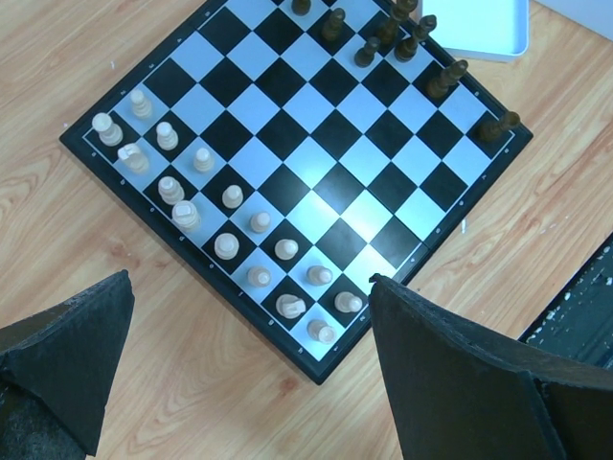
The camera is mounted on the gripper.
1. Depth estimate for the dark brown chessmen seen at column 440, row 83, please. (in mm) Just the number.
335
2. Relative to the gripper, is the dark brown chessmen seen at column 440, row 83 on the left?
No
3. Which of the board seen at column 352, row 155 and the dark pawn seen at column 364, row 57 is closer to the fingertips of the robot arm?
board
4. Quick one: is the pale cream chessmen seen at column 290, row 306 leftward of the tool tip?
No
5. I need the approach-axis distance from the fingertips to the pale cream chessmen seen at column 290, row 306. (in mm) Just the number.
61
